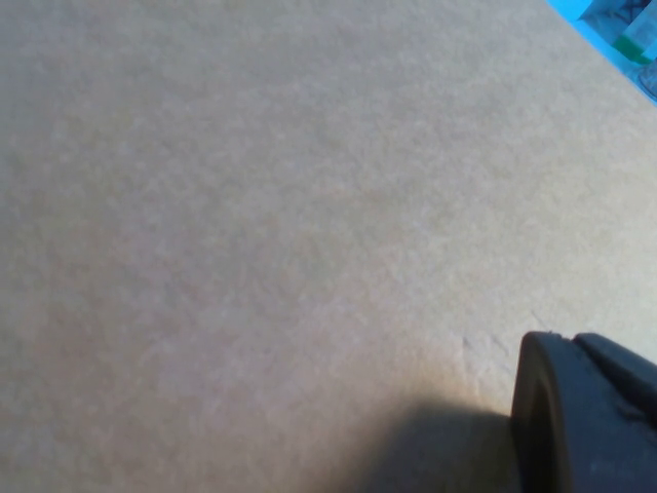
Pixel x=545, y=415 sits 4 in from the camera.
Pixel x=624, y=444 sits 3 in from the camera.
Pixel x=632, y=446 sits 3 in from the camera.
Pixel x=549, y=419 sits 4 in from the camera.
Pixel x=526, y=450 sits 4 in from the camera.
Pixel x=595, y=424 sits 3 in from the camera.
